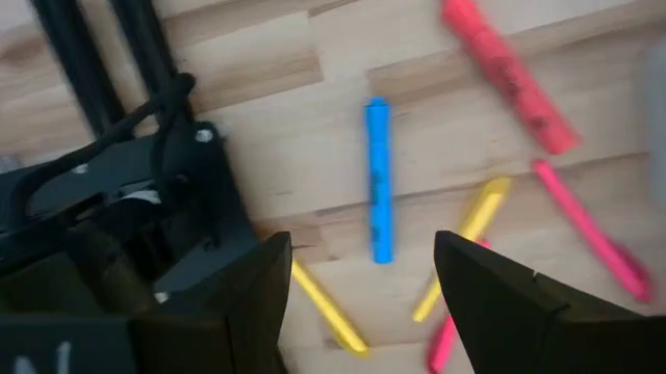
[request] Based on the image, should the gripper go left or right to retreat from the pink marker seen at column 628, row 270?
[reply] left
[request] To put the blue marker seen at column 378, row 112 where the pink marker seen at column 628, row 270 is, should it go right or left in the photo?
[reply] right
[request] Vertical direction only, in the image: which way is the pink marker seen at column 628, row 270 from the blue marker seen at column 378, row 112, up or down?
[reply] down
